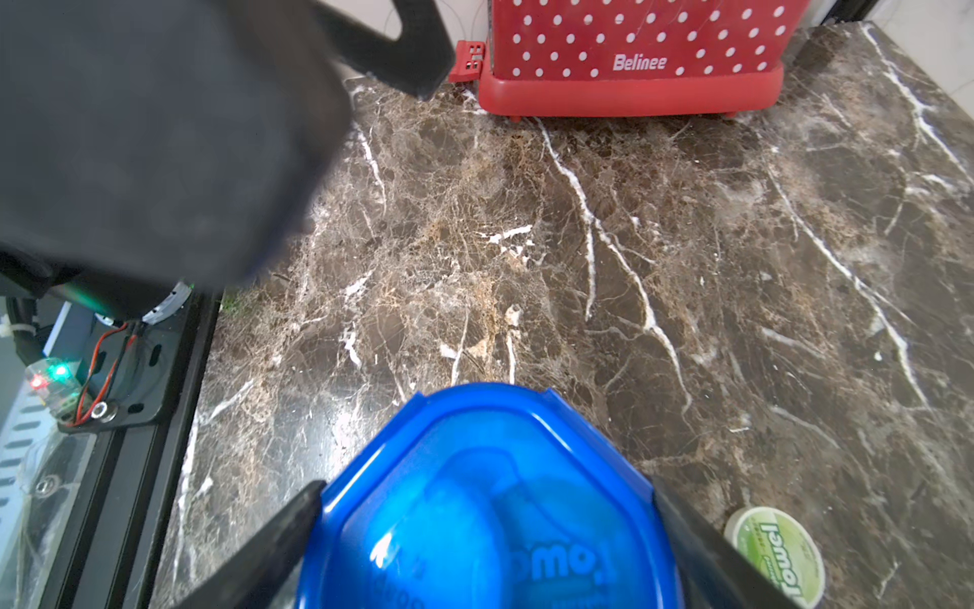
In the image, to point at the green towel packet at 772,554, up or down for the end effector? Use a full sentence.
In this camera frame, the fingers aim at the green towel packet at 772,554 once they move down.
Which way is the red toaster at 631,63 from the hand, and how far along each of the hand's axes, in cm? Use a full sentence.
I can touch the red toaster at 631,63 with my fingertips by moving 12.1 cm to the right, 12.8 cm up and 28.1 cm forward.
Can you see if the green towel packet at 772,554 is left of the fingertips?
no
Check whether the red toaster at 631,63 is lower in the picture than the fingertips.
No.
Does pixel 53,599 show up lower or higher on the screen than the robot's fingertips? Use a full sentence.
Pixel 53,599 is lower in the photo.
